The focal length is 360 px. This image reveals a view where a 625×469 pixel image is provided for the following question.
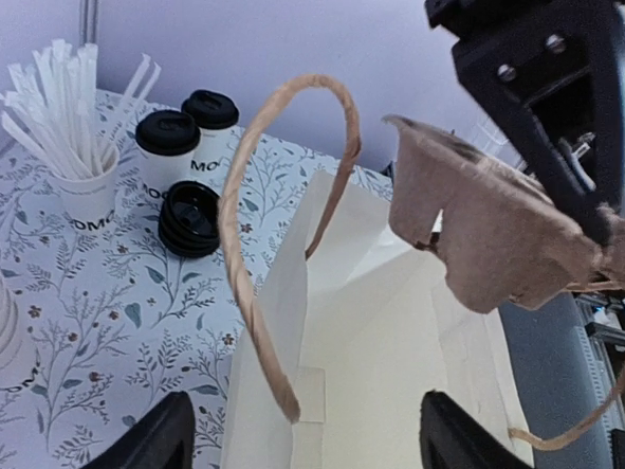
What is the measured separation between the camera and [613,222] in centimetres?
7.2

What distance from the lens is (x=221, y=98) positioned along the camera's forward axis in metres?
0.51

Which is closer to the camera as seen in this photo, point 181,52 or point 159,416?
point 159,416

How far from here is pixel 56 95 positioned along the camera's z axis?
0.30 meters

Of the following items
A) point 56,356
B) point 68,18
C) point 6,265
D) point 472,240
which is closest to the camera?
point 472,240

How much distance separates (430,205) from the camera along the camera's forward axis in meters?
0.12

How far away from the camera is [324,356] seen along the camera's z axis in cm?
41.9

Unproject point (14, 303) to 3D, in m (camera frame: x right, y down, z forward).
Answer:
(-0.247, 0.058, 0.225)

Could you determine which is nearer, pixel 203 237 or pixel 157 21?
pixel 203 237

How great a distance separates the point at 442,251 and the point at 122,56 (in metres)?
0.80

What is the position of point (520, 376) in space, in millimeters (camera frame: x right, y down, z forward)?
(348, 237, 502)

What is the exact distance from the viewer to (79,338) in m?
0.33

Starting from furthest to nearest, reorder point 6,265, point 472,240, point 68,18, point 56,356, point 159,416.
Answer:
point 68,18
point 6,265
point 56,356
point 472,240
point 159,416

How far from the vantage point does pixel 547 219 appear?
0.258 ft

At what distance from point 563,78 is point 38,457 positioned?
462 mm

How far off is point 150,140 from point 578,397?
32.66 inches

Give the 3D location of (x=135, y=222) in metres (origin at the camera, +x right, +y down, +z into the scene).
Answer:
(-0.244, -0.016, 0.459)

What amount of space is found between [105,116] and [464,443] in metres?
0.72

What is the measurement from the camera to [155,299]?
15.73 inches

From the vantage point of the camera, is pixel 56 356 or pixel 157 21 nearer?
pixel 56 356

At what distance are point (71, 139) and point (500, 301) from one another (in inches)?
16.78

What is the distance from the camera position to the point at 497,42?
0.332ft

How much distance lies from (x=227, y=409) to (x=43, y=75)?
0.40 m
